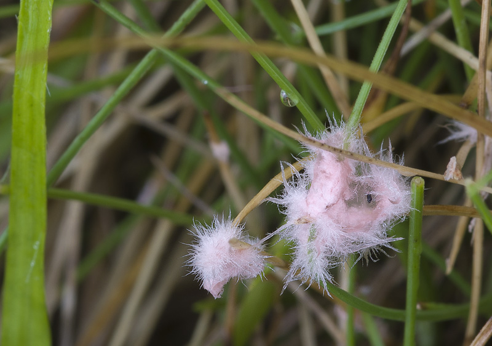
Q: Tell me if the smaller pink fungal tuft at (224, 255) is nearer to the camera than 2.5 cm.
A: nope
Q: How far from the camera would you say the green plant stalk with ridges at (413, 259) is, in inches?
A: 2.1 in
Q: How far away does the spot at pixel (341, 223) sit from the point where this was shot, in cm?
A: 4.9 cm
